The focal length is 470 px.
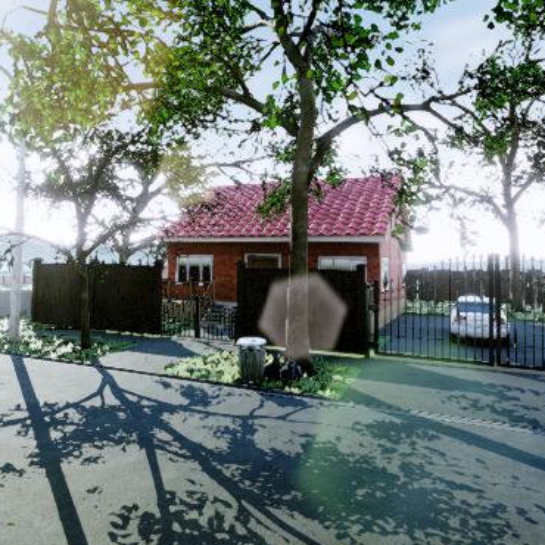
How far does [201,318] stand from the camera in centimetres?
1871

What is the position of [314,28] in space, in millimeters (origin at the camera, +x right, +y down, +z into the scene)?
(1239, -7434, 13914)

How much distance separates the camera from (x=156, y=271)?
16261mm

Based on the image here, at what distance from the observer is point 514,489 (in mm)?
6242

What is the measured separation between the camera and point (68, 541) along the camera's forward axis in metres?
4.61

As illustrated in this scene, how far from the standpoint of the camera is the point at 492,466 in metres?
6.94

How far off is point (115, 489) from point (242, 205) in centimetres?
1904

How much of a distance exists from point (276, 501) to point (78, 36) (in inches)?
257

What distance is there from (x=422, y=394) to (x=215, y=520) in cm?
644

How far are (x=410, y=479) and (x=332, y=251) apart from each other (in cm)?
1393

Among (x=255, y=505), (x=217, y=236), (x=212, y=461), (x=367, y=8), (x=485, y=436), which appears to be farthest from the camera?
(x=217, y=236)

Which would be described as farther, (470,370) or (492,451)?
(470,370)

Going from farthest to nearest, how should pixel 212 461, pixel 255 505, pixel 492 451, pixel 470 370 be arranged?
1. pixel 470 370
2. pixel 492 451
3. pixel 212 461
4. pixel 255 505

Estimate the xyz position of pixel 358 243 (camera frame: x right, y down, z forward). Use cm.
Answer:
(342, -123, 1943)

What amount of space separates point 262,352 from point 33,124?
21.7 ft

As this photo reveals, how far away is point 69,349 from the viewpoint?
13572 millimetres

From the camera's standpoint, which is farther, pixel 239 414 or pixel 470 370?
pixel 470 370

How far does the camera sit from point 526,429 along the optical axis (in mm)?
8667

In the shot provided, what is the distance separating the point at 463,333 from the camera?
1573cm

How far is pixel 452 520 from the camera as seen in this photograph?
5.41m

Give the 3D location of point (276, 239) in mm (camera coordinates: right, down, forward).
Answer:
(81, -1465, 20031)

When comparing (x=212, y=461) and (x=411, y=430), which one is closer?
(x=212, y=461)

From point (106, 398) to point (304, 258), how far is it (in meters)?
5.53
